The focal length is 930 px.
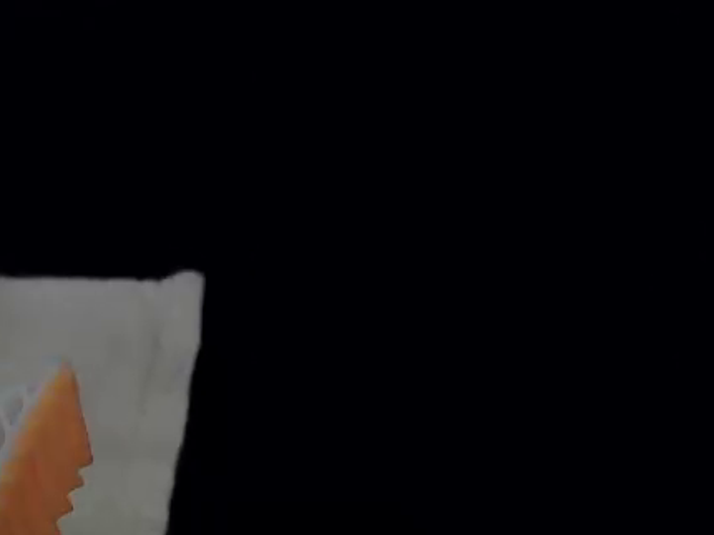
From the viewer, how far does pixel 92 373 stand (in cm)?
33.9

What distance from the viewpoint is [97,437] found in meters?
0.32

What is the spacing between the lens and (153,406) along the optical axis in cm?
32.9

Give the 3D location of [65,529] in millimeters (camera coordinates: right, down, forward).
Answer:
(-105, 94, 300)

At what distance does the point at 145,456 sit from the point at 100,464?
0.02 metres

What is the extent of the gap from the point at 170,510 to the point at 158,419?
37 millimetres

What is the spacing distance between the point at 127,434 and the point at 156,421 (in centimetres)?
1.3

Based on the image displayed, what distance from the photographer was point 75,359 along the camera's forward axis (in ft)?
1.13

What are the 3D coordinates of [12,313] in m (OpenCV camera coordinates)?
(-0.144, 0.020, 0.357)

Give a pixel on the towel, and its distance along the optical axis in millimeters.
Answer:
[105,422], 326 millimeters

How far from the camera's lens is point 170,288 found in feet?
1.17

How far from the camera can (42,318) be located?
0.35m

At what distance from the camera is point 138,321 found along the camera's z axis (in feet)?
1.15

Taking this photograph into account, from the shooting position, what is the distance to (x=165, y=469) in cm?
31.2

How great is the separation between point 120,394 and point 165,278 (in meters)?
0.05
